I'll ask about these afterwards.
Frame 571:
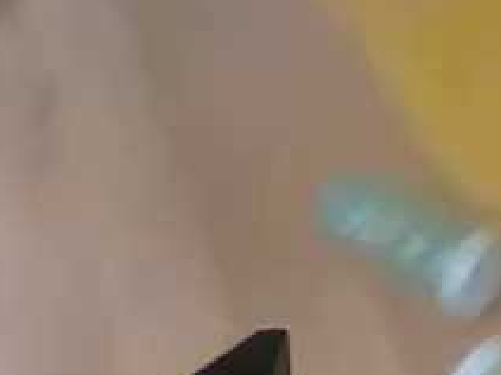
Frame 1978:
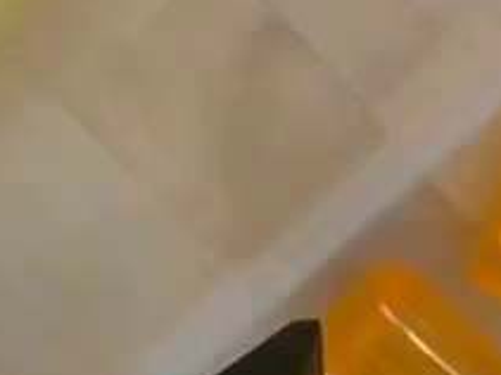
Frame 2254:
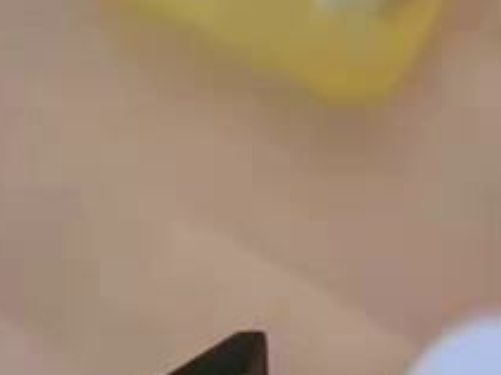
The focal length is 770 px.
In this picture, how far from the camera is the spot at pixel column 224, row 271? Around 22.2 centimetres.
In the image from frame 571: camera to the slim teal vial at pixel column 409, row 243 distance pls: 23.7 centimetres from the camera.
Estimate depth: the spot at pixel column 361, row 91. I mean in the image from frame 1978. Around 17.5 centimetres.
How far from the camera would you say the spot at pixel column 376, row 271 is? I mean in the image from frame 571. Approximately 24.8 centimetres.
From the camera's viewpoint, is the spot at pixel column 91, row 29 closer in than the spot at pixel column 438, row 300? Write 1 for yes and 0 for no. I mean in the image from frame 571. 0
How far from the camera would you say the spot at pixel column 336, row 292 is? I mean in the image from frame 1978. Close to 18.0 centimetres.
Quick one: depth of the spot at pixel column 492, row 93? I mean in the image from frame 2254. Depth: 23.0 centimetres.
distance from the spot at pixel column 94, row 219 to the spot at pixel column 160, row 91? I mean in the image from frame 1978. Close to 3.1 centimetres.
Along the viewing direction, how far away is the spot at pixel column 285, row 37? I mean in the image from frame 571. The spot at pixel column 285, row 37 sits about 31.1 centimetres away.
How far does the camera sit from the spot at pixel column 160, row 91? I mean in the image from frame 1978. Estimated at 17.3 centimetres.
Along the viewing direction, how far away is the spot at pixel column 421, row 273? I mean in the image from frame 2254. I'd estimate 21.6 centimetres.
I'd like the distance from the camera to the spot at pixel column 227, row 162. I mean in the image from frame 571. 29.9 centimetres.
